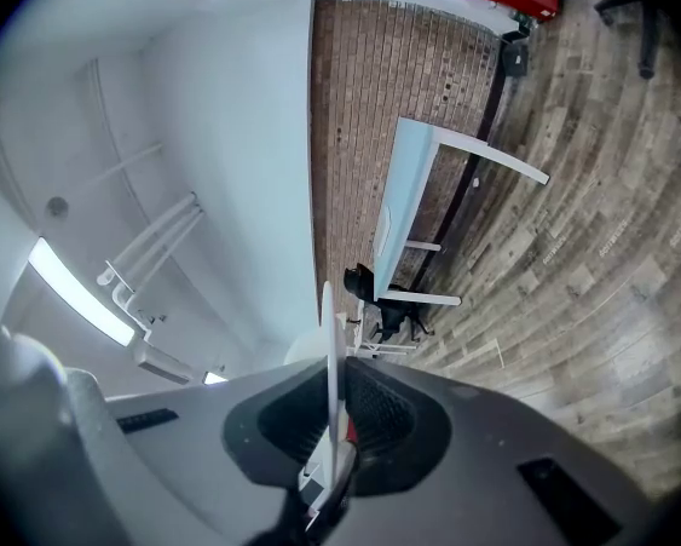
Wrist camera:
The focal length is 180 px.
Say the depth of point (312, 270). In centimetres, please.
It's roughly 238.3 cm from the lens.
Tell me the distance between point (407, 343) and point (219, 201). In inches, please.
About 118.4 in, straight-line.
